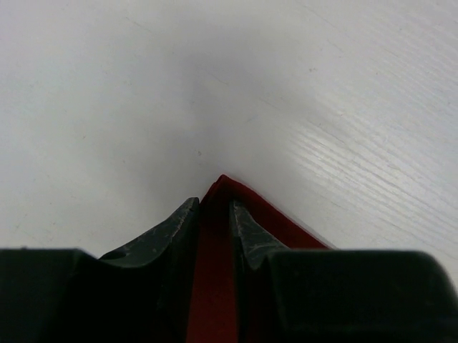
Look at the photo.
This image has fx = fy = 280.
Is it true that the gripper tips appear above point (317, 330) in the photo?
Yes.

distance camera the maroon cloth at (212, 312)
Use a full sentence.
From the lens, the maroon cloth is about 7in away.

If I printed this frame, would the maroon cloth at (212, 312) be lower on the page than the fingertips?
Yes.

